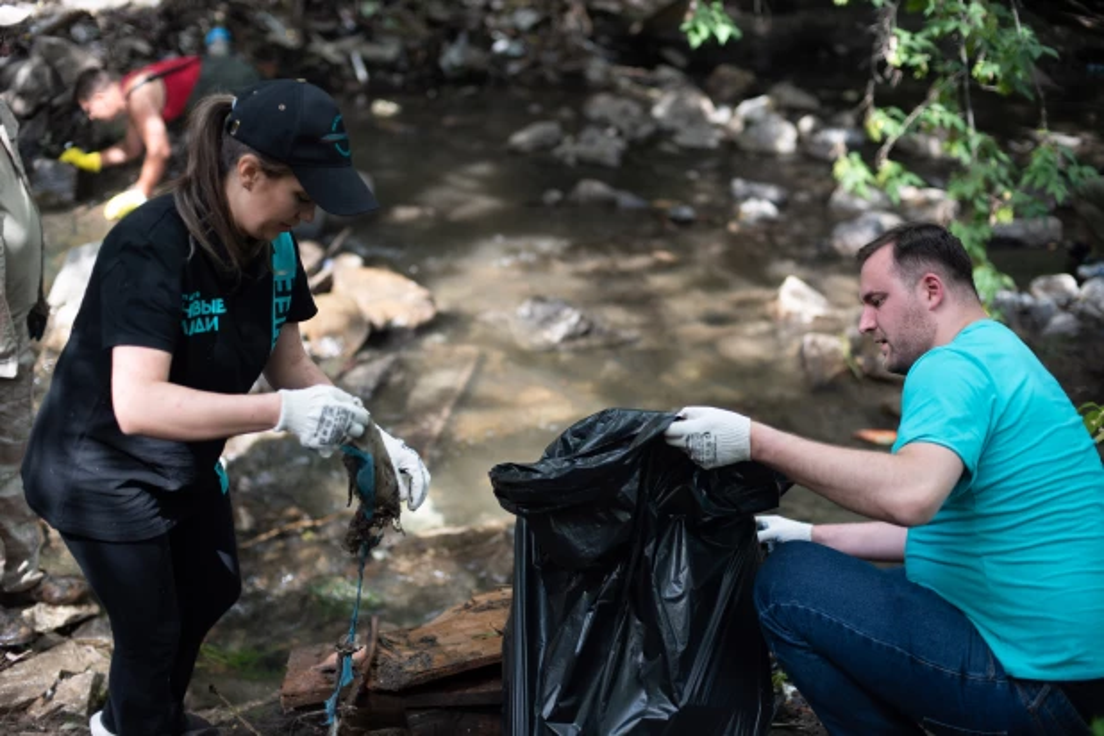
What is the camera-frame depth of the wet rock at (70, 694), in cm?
285.0
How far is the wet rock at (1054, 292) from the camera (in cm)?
607.8
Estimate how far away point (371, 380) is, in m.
5.17
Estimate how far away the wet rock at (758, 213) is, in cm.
754.3
